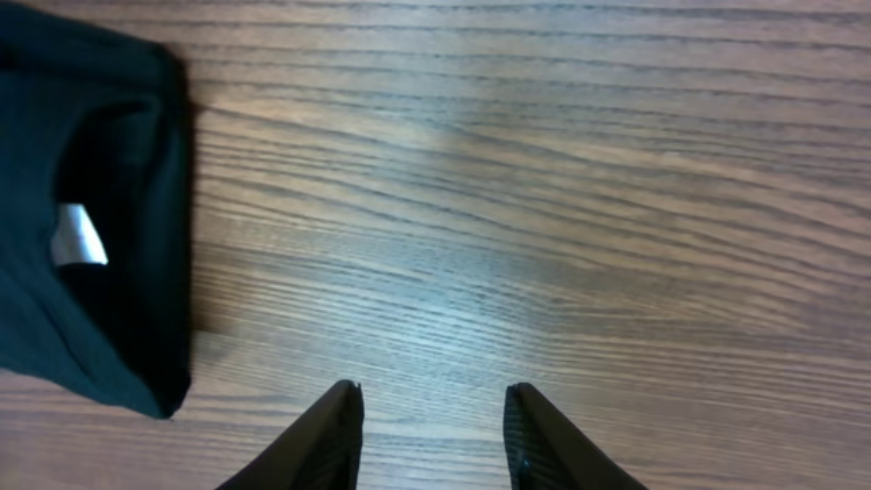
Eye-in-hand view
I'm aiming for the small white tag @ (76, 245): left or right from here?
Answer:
left
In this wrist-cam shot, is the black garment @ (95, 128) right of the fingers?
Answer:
No.
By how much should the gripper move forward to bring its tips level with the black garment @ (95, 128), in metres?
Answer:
0.116
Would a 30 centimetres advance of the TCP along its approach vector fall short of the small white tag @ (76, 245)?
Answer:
No.
